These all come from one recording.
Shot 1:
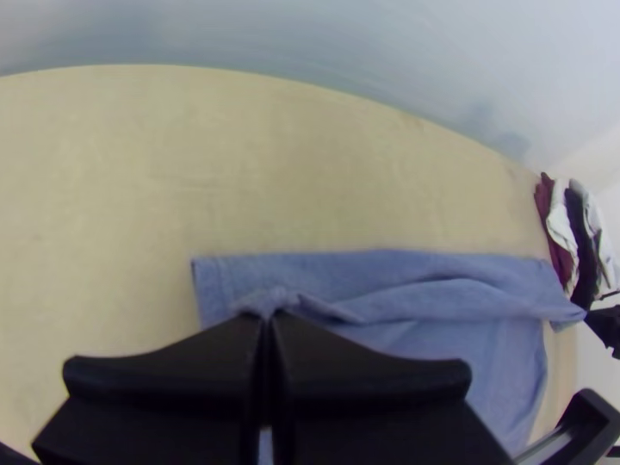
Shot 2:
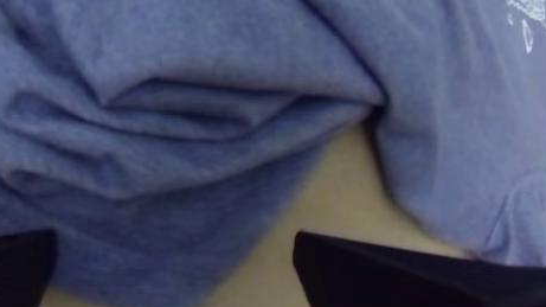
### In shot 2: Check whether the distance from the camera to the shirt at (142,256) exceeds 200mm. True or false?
false

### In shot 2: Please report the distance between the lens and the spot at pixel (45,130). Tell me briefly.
About 90mm.

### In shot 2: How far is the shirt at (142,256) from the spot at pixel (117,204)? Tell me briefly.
Roughly 19mm in a straight line.

